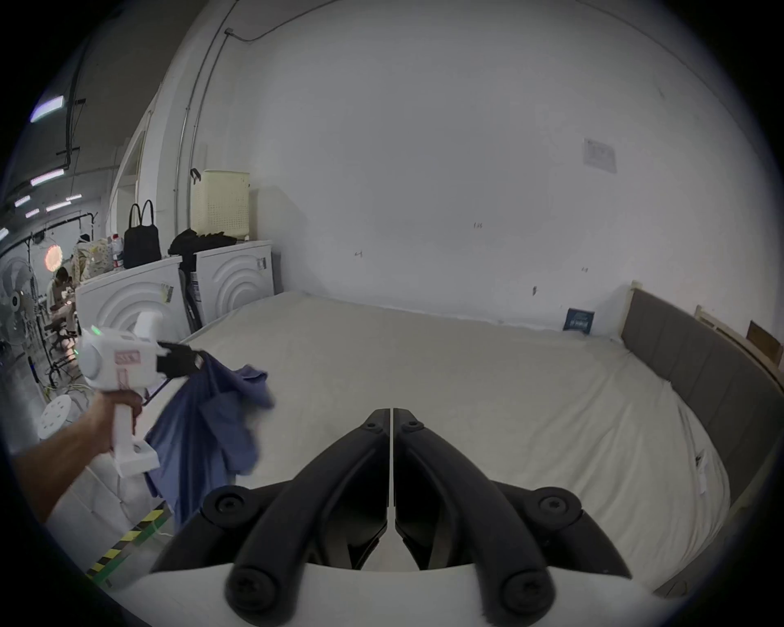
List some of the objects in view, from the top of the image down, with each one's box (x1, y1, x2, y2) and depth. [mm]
1. beige plastic basket: [191, 170, 249, 239]; 1077 mm
2. white washing machine: [192, 240, 274, 325]; 1057 mm
3. dark blue box: [563, 308, 595, 334]; 992 mm

